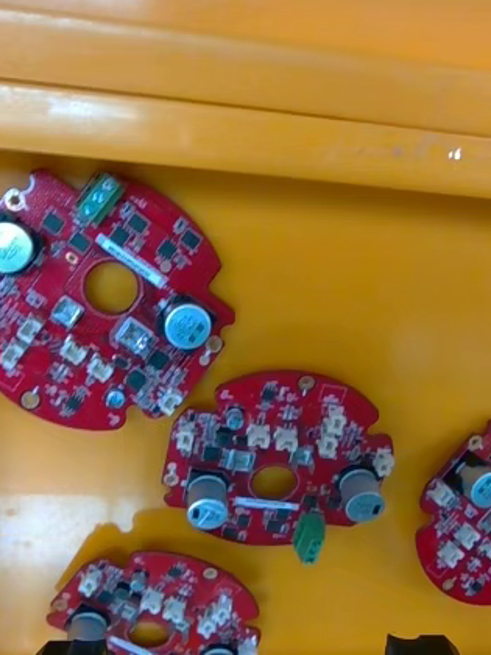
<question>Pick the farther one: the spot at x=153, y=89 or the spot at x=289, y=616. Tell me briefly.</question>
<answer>The spot at x=289, y=616 is the more distant one.</answer>
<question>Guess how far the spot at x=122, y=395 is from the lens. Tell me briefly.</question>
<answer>It's 0.222 metres away.</answer>
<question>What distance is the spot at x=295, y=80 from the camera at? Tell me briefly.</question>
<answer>Roughly 0.151 metres.</answer>
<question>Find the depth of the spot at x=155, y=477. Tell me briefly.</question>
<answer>It's about 0.252 metres away.</answer>
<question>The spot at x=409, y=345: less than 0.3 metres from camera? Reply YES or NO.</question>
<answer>YES.</answer>
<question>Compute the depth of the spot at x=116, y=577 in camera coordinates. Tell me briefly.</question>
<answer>The depth is 0.252 metres.</answer>
